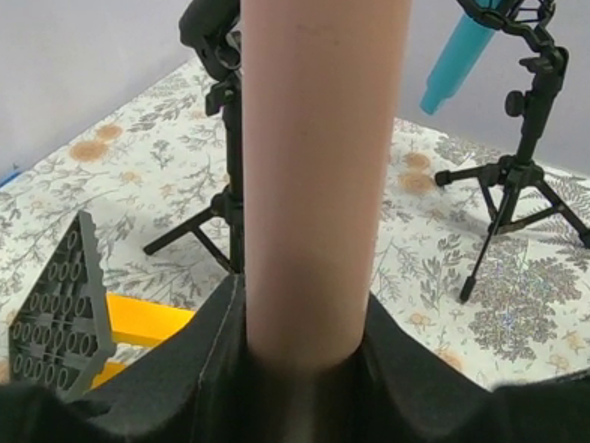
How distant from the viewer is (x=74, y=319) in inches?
16.53

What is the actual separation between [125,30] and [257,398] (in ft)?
2.328

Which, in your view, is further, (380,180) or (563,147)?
(563,147)

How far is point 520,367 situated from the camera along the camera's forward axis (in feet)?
1.694

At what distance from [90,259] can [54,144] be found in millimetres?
324

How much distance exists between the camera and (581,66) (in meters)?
0.719

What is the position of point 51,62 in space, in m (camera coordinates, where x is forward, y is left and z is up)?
(0.661, 0.250, 0.164)

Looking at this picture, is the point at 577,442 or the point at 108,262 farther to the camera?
the point at 108,262

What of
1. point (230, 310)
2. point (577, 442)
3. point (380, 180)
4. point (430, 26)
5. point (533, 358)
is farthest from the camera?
point (430, 26)

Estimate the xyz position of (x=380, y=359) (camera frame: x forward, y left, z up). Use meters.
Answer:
(0.093, -0.012, -0.020)

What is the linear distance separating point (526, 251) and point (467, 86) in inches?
10.07

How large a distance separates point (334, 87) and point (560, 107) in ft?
2.499

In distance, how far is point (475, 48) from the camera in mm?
566

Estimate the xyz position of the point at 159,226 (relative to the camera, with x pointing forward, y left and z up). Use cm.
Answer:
(61.8, 12.8, -0.4)

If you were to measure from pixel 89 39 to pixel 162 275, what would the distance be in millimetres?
295

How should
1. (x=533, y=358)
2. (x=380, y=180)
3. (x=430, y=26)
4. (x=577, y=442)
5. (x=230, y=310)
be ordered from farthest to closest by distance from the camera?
(x=430, y=26)
(x=533, y=358)
(x=230, y=310)
(x=380, y=180)
(x=577, y=442)

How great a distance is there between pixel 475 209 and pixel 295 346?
0.593 m

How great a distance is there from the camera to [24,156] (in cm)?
67.5

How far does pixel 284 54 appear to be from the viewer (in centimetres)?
7.3

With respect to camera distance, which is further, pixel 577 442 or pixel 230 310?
pixel 230 310

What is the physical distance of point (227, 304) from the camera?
119mm

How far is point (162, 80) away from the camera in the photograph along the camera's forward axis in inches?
32.46

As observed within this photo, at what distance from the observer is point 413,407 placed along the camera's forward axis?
70 mm
